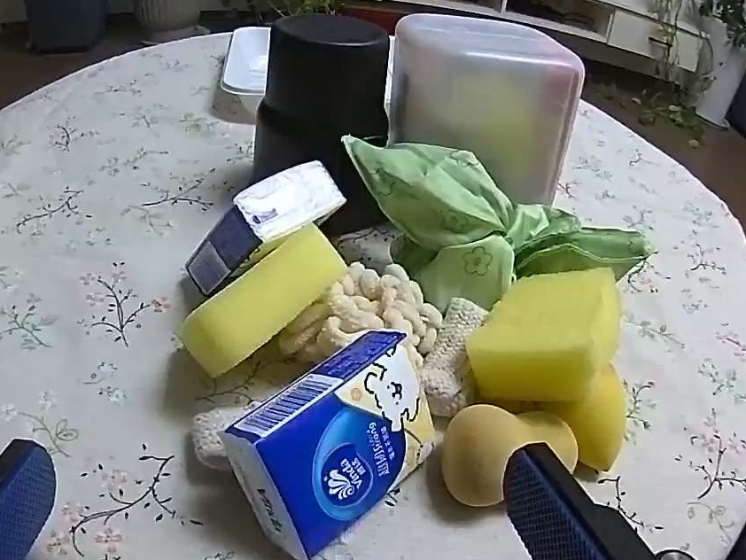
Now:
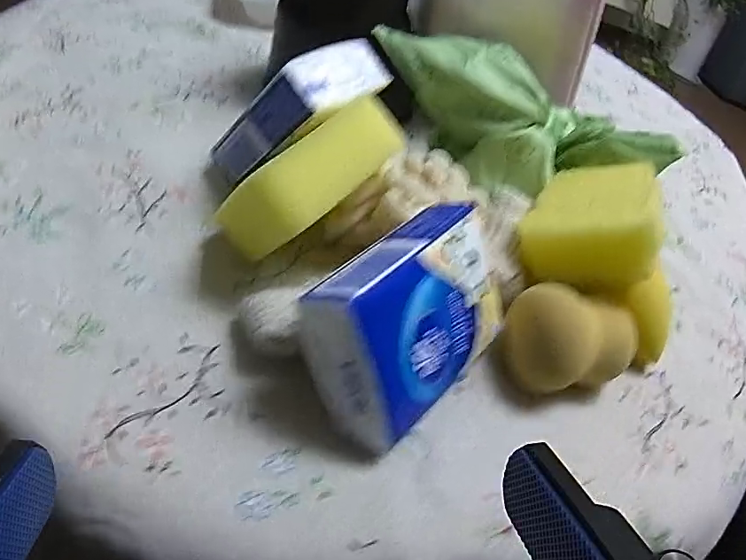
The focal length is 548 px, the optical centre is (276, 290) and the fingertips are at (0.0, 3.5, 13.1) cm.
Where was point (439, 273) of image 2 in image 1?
[358, 406]
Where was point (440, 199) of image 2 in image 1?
[380, 324]
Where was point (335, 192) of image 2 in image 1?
[277, 321]
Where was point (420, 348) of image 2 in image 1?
[335, 476]
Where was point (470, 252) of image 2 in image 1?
[392, 384]
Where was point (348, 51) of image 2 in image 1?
[302, 175]
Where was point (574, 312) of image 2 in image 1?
[504, 434]
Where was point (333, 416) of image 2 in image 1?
[263, 527]
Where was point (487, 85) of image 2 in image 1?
[446, 196]
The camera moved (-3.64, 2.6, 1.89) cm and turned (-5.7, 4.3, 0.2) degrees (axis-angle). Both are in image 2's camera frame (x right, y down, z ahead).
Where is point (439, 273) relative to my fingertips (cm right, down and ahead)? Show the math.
Match in image 1: (358, 406)
Lens distortion: small
With the camera's turn undone = (358, 406) rotated by (5.7, -4.3, -0.2) degrees = (316, 349)
Disparity in x = 316 - 439 = -123 px
Pixels from centre = 316 - 276 = 40 px
Depth = (focal length · move right - pixels from centre · move ahead) / disparity = (548 · (-3.64) - 40 · 1.89) / (-123) = (-1994.72 - 75.6) / (-123) = -2070.32 / (-123) = 16.8 cm
Right of the camera ≈ 5.2 cm
Down from the camera ≈ -0.5 cm
Offset = (right, down, depth) - fingertips = (5.2, -0.5, 16.8) - (0.0, 3.5, 13.1) = (5.2, -4.0, 3.7) cm
If I closed now, would that point be between the fingertips? no
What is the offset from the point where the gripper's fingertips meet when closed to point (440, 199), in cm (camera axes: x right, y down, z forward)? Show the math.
Match in image 1: (380, 324)
Lens distortion: small
With the camera's turn undone = (380, 324) rotated by (5.7, -4.3, -0.2) degrees = (338, 269)
Disparity in x = 338 - 440 = -102 px
Pixels from centre = 338 - 276 = 62 px
Depth = (focal length · move right - pixels from centre · move ahead) / disparity = (548 · (-3.64) - 62 · 1.89) / (-102) = (-1994.72 - 117.18) / (-102) = -2111.9 / (-102) = 20.7 cm
Right of the camera ≈ 6.5 cm
Down from the camera ≈ -3.6 cm
Offset = (right, down, depth) - fingertips = (6.5, -3.6, 20.7) - (0.0, 3.5, 13.1) = (6.5, -7.1, 7.6) cm
If I closed now, would that point be between the fingertips? no
